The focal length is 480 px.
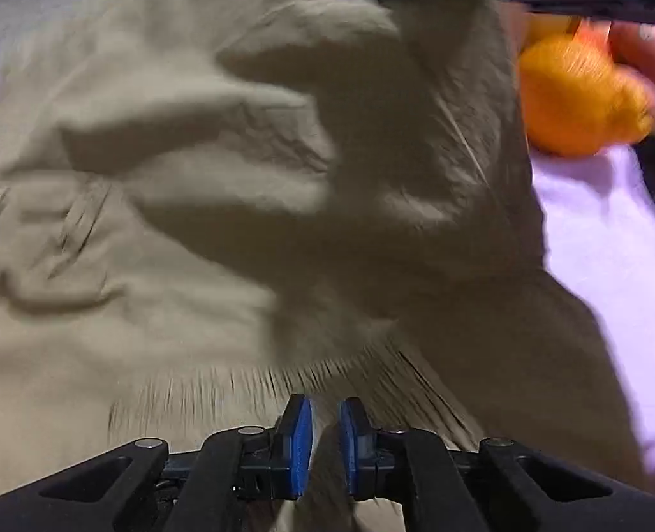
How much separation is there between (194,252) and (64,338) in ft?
0.231

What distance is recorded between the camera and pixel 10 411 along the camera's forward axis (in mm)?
161

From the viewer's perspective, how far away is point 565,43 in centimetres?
30.5

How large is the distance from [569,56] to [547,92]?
0.036m

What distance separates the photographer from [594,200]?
1.066 ft

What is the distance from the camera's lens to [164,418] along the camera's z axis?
160mm

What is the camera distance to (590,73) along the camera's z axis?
29.4 centimetres

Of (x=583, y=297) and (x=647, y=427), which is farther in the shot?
(x=583, y=297)

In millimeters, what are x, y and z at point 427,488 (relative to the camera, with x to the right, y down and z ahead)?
(18, 39, 76)

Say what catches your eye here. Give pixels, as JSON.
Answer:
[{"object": "khaki garment", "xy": [226, 180]}]

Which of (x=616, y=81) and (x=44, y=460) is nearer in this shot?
(x=44, y=460)

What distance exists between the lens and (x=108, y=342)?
177mm

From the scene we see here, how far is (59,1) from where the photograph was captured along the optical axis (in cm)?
131.3

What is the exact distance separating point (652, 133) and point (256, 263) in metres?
0.406

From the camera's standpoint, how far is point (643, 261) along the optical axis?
29.4 centimetres

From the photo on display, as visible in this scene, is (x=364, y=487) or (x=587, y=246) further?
(x=587, y=246)

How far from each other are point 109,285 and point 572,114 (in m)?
0.324

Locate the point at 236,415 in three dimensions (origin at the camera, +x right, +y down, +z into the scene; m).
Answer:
(-0.033, 0.054, 0.164)
